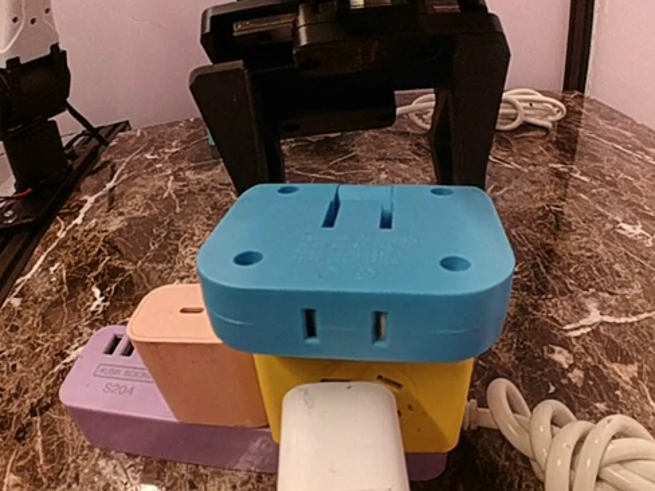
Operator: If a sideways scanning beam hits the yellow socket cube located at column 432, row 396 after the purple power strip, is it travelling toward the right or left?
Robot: right
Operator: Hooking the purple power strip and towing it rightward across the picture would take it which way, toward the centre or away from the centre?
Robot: toward the centre
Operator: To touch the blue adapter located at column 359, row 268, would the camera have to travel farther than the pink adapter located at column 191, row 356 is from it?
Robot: no
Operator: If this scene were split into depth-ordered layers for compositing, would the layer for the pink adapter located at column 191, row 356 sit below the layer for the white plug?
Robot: yes
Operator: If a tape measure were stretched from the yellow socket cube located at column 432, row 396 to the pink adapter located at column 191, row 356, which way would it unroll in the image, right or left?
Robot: left
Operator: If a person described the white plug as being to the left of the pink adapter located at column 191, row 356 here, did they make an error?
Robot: yes
